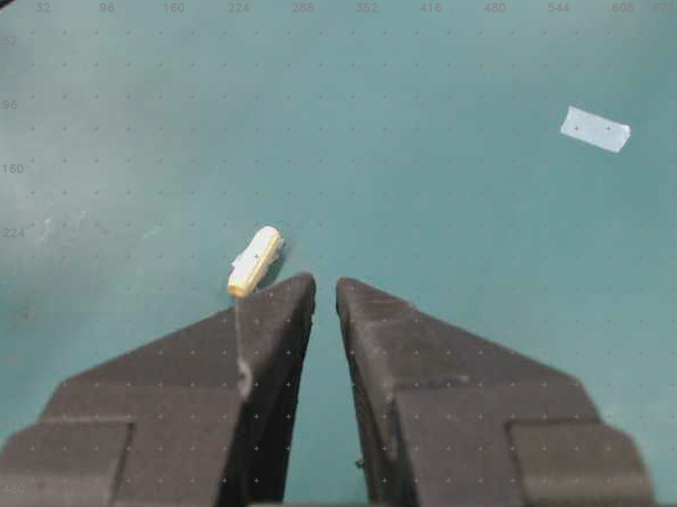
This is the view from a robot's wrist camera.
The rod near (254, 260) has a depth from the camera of 23 cm.
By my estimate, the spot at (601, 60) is 33 cm from the camera.
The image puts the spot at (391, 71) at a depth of 30 cm.
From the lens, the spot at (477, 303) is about 25 cm away.
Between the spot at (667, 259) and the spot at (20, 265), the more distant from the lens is the spot at (667, 259).
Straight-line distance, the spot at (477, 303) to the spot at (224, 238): 9 cm.
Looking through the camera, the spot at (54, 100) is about 26 cm away.
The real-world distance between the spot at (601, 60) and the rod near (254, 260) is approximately 20 cm.
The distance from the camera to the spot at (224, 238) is 24 cm.
